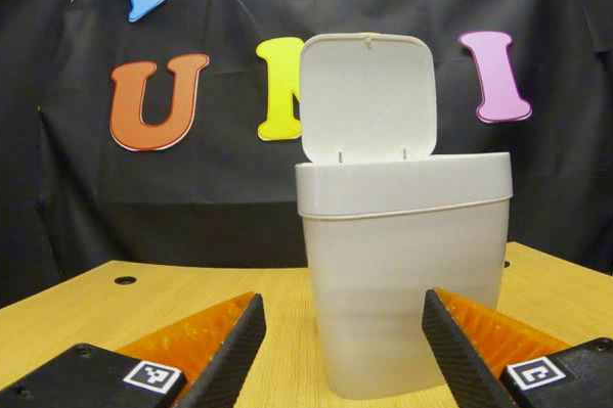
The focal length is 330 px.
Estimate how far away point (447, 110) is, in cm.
78.2
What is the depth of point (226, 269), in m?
0.65
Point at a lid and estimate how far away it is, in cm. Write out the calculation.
Location: (364, 70)
Edges: (299, 100), (435, 95)
Size in the image = √((435 - 299)² + (100 - 95)²) = 136 px
True size ≈ 18.0 cm
Distance from the camera = focal length · true size / size in the image = 330 · 18.0 / 136 = 43.7 cm
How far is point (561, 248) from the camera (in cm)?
73.6
